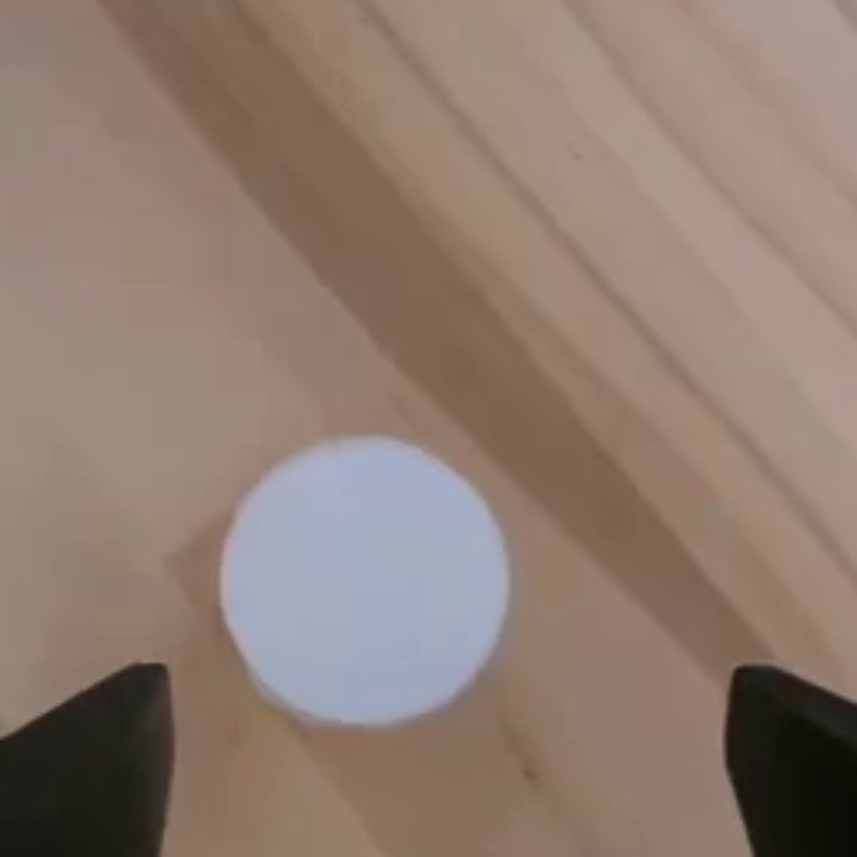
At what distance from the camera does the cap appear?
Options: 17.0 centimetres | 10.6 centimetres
17.0 centimetres
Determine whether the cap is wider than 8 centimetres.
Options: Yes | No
No
